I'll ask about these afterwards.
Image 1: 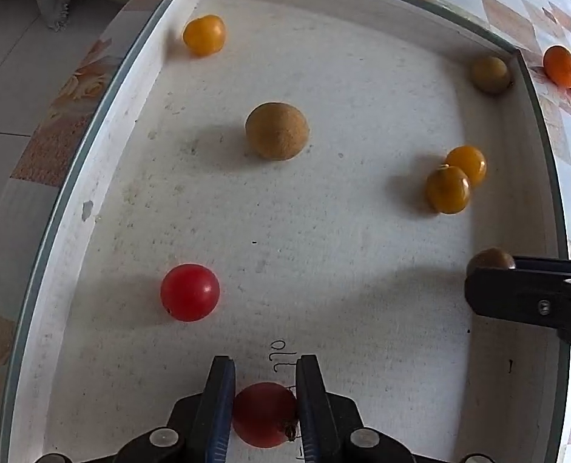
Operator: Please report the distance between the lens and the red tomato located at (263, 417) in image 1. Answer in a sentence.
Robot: The red tomato located at (263, 417) in image 1 is at a depth of 10.5 centimetres.
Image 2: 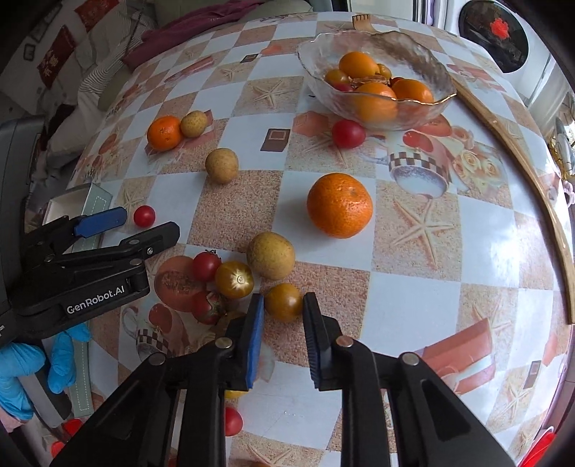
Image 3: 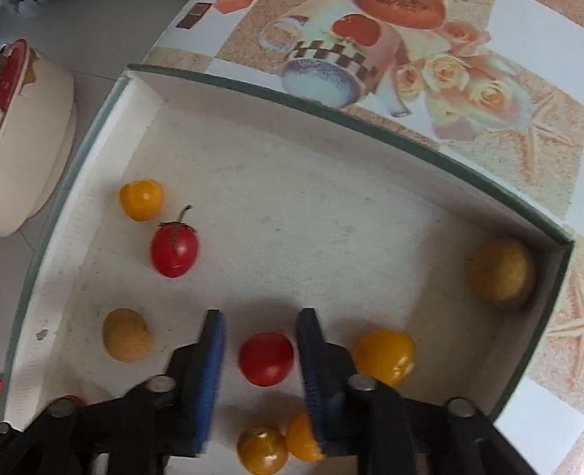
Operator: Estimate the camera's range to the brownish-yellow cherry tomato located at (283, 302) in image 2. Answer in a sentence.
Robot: As far as I can tell, the brownish-yellow cherry tomato located at (283, 302) in image 2 is 11.5 centimetres from the camera.
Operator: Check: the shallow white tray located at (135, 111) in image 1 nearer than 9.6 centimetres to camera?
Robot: nope
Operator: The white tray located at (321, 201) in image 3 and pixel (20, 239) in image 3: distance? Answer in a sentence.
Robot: Between the white tray located at (321, 201) in image 3 and pixel (20, 239) in image 3, the distance is 144.7 centimetres.
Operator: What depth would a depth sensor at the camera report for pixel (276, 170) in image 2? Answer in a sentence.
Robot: The picture puts pixel (276, 170) in image 2 at a depth of 15.6 centimetres.
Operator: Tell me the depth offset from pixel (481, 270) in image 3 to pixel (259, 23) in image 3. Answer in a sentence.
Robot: Pixel (259, 23) in image 3 is more remote from the camera than pixel (481, 270) in image 3 by 6.5 centimetres.
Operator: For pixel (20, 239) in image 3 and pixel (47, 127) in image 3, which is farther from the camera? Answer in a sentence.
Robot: Checking pixel (20, 239) in image 3 against pixel (47, 127) in image 3, the farther from the camera turns out to be pixel (20, 239) in image 3.
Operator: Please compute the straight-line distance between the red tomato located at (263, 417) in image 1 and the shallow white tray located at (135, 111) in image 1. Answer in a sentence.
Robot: The actual distance between the red tomato located at (263, 417) in image 1 and the shallow white tray located at (135, 111) in image 1 is close to 13.8 centimetres.
